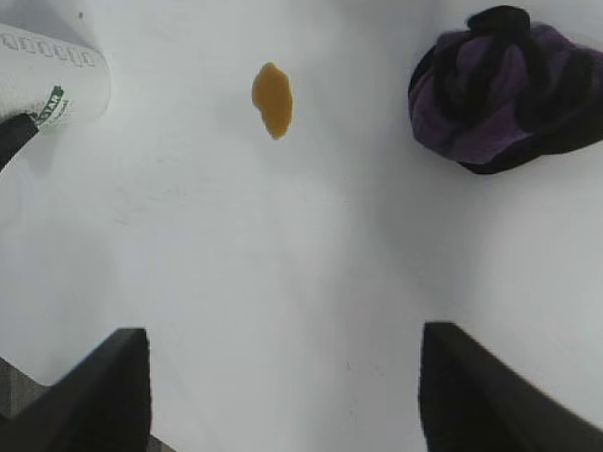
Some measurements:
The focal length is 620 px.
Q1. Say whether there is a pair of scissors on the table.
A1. No, there isn't

Q2. Say the depth of pixel column 40, row 98. (in cm) Number only.
A2. 38.9

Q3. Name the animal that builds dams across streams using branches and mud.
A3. The beaver

Q4. Distance of the spot seen at column 272, row 99 from the lens in cm? Number only.
A4. 37.5

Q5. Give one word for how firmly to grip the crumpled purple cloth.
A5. Gently

Q6. Pick the farther one: the rag seen at column 525, row 93 or the cup seen at column 3, row 72.
A6. cup

Q7. Depth estimate for pixel column 9, row 38, please. (in cm) Number only.
A7. 36.7

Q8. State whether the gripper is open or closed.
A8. Open

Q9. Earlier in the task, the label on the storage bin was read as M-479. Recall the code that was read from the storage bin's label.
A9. M-479

